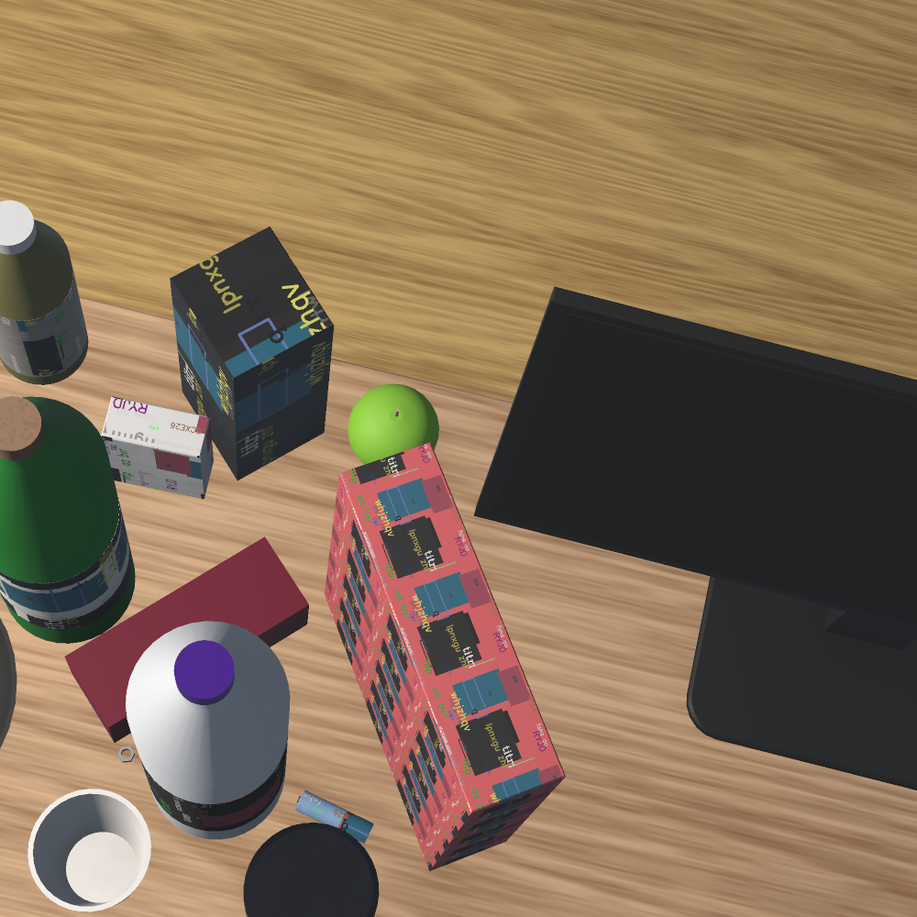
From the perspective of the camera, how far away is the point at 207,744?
1.000m

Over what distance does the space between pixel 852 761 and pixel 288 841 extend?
1.250 ft

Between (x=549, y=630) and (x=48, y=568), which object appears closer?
(x=48, y=568)

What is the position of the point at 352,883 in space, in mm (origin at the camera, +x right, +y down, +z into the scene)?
(-66, 267, 1206)

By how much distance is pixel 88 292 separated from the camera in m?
2.367

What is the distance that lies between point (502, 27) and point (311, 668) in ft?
4.774

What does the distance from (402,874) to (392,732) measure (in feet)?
0.370

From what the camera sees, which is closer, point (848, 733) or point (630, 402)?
point (630, 402)

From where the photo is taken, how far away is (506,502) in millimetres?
1187

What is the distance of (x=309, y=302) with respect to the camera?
1.155 meters

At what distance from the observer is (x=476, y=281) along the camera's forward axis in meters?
2.422

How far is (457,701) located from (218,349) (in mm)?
269

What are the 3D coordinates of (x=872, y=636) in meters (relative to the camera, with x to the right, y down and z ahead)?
(0.281, 0.121, 1.303)

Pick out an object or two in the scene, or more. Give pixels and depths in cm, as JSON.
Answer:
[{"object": "box", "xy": [435, 659], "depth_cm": 102.2}]

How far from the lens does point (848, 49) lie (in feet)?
8.479

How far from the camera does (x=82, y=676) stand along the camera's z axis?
121.2 cm

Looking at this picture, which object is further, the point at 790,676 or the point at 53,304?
the point at 790,676

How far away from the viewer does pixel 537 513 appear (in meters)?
1.194
